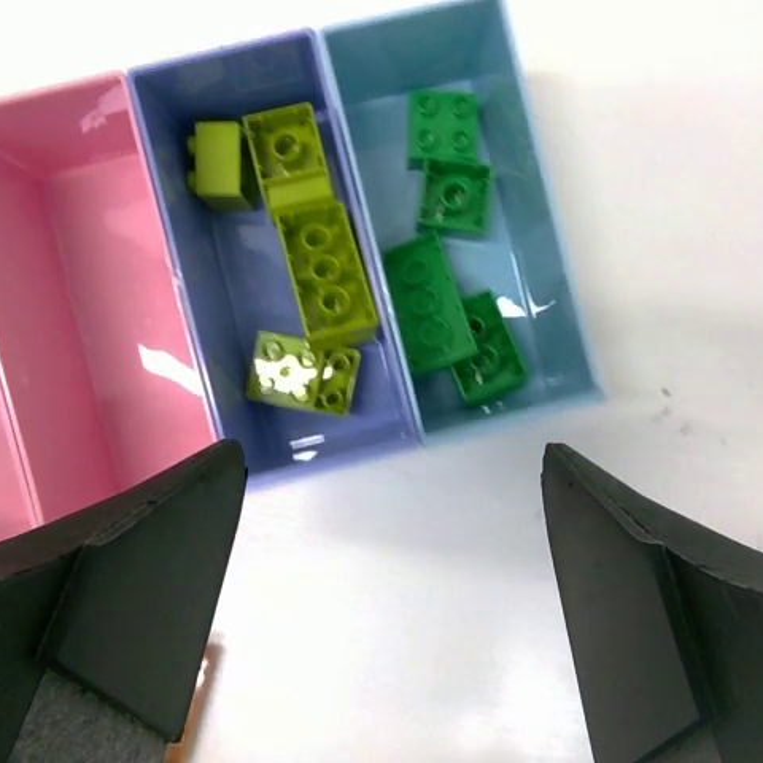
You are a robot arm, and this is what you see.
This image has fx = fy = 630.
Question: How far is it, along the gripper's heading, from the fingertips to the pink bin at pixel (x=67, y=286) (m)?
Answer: 0.144 m

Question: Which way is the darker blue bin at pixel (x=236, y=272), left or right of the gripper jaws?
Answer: left

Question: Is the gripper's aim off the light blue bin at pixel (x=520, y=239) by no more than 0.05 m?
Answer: nope

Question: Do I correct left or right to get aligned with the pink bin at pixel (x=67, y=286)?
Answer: left

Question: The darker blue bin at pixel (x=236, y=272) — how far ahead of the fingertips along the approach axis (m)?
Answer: 0.152 m

